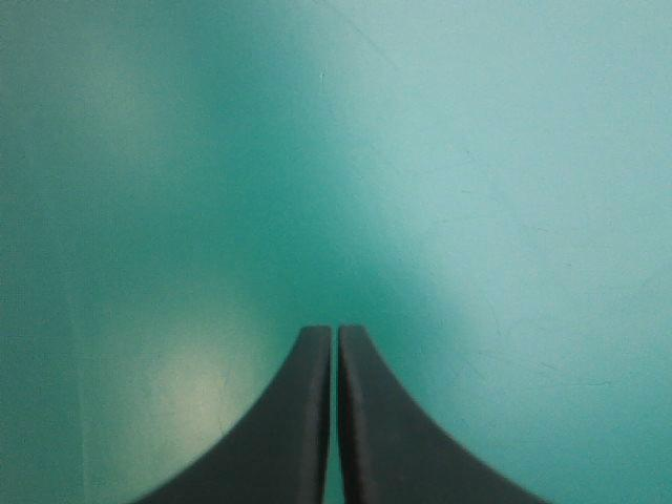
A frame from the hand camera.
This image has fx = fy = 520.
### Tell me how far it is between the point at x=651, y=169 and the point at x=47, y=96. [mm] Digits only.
371

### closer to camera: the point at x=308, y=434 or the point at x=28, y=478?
point at x=308, y=434

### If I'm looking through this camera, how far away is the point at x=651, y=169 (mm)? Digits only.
292

